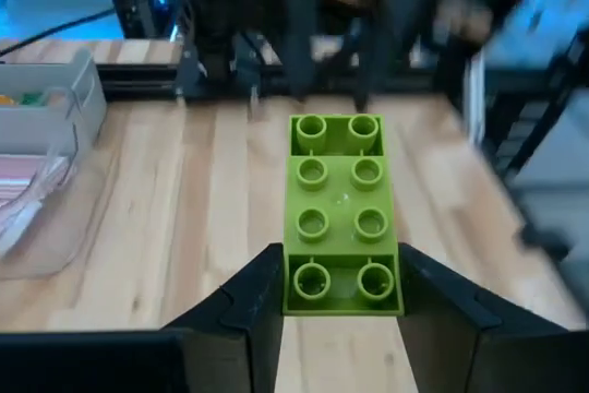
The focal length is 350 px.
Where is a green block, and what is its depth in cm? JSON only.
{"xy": [341, 218], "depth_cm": 10.2}
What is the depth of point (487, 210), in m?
0.42
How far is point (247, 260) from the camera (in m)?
0.36
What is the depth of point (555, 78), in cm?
60.1
